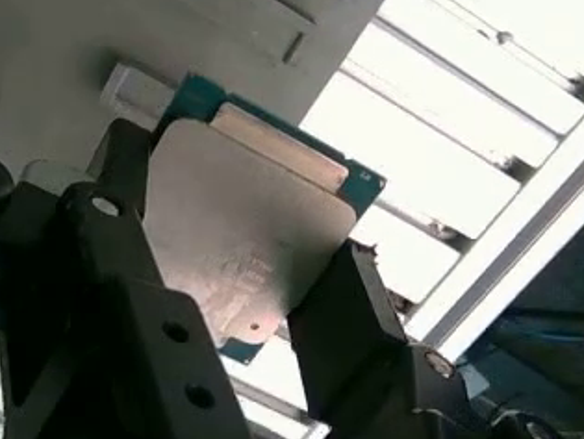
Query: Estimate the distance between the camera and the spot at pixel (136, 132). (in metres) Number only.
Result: 0.138
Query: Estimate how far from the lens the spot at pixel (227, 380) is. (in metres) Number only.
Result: 0.081
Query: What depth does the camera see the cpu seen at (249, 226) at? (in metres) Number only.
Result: 0.143
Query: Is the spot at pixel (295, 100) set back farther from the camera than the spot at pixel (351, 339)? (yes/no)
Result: yes
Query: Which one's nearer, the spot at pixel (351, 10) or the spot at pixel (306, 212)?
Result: spot at pixel (306, 212)
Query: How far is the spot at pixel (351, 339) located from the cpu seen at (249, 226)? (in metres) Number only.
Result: 0.029
